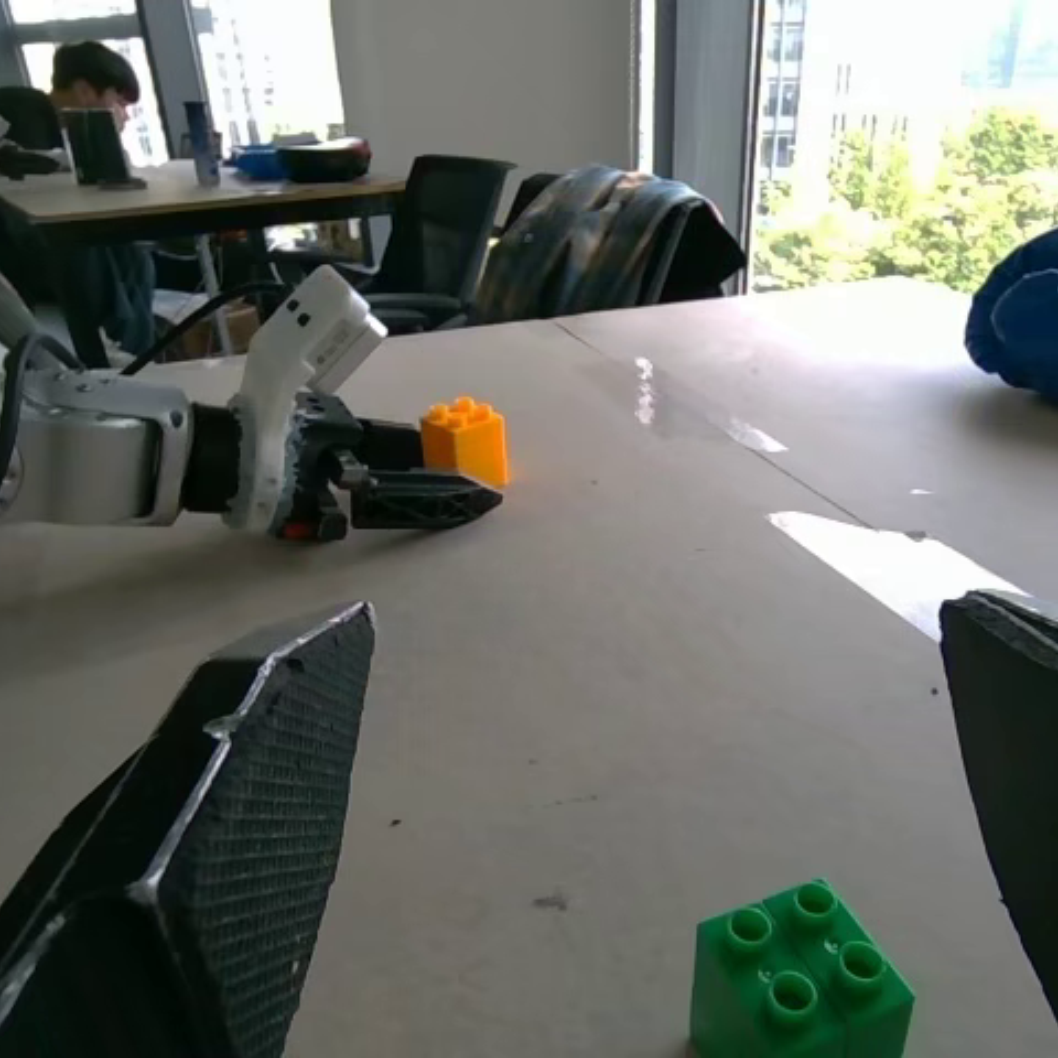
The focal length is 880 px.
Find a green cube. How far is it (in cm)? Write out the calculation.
Position in the image: (792, 981)
Edge pixels: (695, 968), (893, 968)
Size in the image = 893 - 695 = 198 px
Actual size ≈ 3.9 cm
Depth = focal length × actual size / size in the image = 880 × 3.9 / 198 = 17.3 cm
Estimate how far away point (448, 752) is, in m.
0.28
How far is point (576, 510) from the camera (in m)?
0.43
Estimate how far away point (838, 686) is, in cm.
30.1
